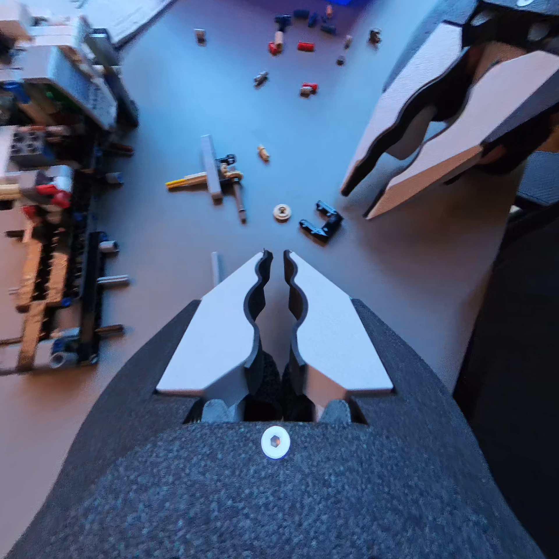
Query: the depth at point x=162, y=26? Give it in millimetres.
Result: 230mm
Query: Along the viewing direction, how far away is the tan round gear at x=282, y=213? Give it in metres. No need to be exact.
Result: 0.18m
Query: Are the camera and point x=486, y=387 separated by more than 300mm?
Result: no
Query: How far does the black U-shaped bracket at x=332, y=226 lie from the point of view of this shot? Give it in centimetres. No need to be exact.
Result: 17cm
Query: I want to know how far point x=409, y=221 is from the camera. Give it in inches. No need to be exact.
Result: 7in
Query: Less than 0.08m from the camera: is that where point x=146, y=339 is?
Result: no
